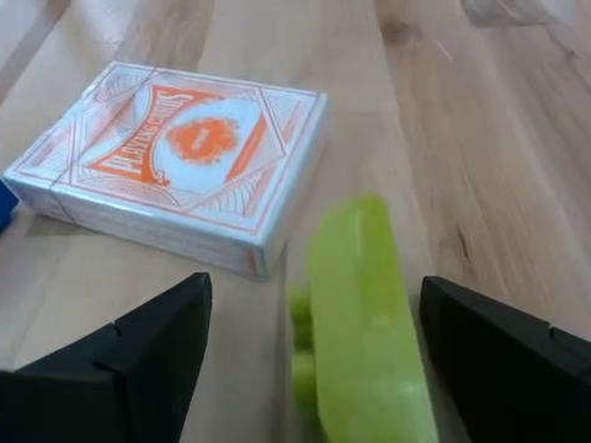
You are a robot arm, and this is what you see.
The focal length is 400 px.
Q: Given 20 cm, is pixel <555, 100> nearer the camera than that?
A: Yep
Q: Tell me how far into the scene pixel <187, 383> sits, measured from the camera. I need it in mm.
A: Approximately 88 mm
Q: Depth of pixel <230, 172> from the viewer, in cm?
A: Approximately 12.1 cm
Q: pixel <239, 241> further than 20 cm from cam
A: Nope
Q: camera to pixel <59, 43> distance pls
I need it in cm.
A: Approximately 20.8 cm
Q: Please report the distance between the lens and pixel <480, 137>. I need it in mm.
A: Approximately 151 mm
